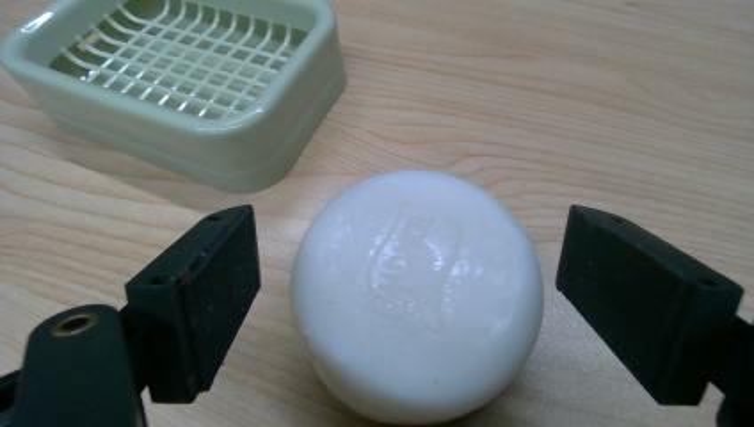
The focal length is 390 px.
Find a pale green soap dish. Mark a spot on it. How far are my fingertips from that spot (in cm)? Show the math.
Where the fingertips would meet: at (406, 235), depth ≈ 11.2 cm
Pale green soap dish: at (191, 84), depth ≈ 16.3 cm
Ahead = object depth - fingertip depth = 16.3 - 11.2 = 5.1 cm
Right of the fingertips ≈ -8.7 cm
Down from the fingertips ≈ -6.1 cm
Straight-line distance = sqrt(ahead^2 + right^2 + down^2) = sqrt(5.1^2 + (-8.7)^2 + (-6.1)^2) = 11.8 cm
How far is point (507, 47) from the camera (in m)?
0.193
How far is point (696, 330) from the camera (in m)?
0.063
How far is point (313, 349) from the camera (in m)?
0.090
